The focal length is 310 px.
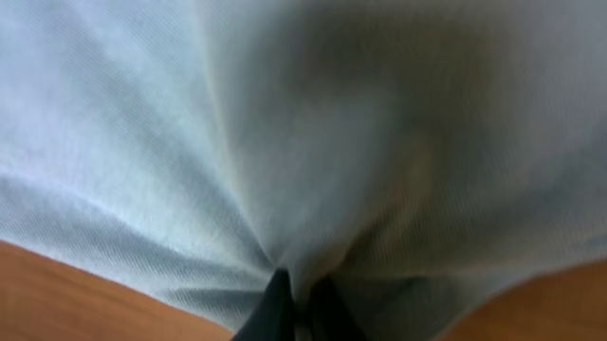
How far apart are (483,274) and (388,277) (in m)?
0.027

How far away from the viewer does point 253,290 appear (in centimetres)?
10.0

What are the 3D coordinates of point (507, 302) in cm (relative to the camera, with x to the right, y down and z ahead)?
(6.2, 4.0, 9.0)

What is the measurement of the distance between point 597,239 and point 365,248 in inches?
2.37

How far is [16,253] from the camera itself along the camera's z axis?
120 mm

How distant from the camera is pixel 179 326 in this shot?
11.0 cm

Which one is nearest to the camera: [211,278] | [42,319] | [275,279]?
[275,279]

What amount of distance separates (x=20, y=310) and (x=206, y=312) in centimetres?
8.4

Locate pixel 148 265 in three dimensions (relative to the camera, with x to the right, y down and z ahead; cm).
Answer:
(-5.2, 3.3, 10.5)

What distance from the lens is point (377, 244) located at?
0.301 ft

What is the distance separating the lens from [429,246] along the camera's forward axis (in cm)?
9.0

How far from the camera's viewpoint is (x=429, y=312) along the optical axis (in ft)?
0.309

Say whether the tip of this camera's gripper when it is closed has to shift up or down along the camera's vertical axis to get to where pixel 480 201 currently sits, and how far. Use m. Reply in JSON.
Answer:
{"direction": "up", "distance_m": 0.026}

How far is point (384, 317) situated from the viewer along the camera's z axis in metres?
0.097

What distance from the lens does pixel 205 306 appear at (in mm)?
105

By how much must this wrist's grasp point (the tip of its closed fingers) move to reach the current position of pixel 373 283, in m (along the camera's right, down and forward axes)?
(0.023, 0.001, 0.001)

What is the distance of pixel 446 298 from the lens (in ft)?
0.304

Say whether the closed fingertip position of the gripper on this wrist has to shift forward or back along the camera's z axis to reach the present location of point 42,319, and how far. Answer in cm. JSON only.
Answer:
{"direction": "forward", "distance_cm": 2.9}

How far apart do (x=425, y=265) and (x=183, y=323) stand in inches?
3.37

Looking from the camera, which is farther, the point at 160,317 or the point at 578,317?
the point at 160,317

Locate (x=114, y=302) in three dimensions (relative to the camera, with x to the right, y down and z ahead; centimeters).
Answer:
(-7.0, 5.0, 11.5)

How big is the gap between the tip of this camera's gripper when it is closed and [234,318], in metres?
0.029

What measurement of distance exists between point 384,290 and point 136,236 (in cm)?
8.4

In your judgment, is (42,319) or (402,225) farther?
(42,319)

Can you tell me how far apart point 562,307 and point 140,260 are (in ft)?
0.434

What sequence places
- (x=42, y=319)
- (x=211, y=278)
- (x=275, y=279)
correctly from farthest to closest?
(x=42, y=319) > (x=211, y=278) > (x=275, y=279)
